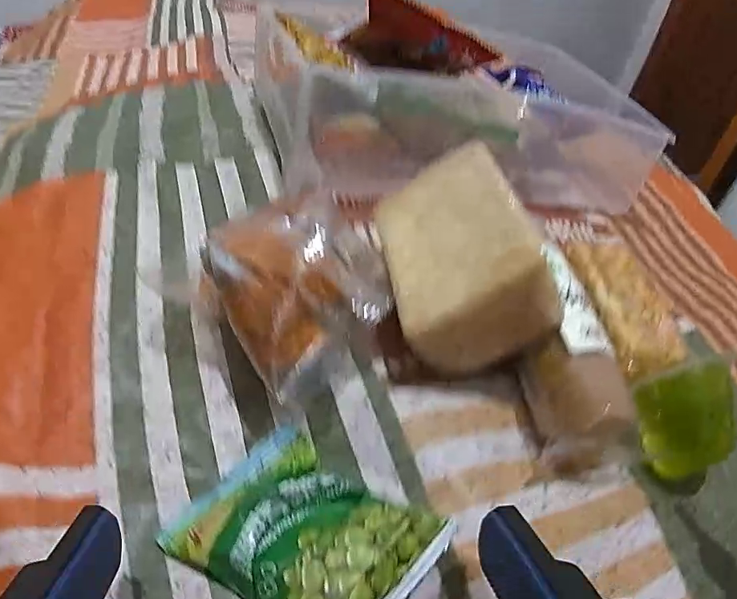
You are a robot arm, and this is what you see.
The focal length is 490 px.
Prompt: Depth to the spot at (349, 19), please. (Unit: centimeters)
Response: 32.6 cm

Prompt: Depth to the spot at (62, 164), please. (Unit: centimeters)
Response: 25.8 cm

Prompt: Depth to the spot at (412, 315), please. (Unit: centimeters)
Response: 17.3 cm

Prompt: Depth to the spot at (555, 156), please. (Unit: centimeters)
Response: 27.7 cm

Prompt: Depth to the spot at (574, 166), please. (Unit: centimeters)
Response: 28.6 cm

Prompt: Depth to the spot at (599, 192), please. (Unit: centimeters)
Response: 30.9 cm

